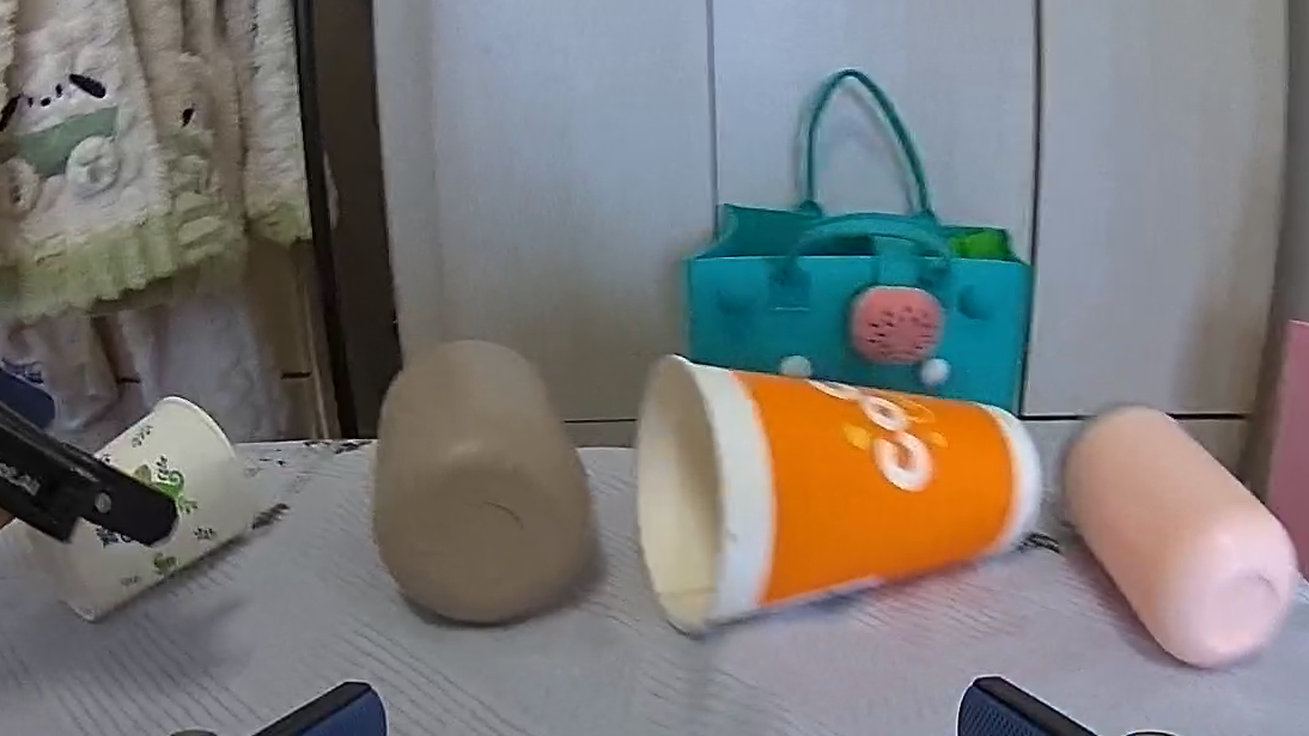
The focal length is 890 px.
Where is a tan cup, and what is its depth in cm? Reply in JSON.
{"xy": [478, 485], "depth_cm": 27.8}
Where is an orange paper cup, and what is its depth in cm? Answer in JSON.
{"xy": [835, 490], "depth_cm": 27.9}
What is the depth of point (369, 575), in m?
0.334
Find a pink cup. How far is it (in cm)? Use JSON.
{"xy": [1182, 546], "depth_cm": 25.8}
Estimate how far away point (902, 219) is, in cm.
67.4
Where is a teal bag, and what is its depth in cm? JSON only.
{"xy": [854, 323], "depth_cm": 71.9}
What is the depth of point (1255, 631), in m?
0.254
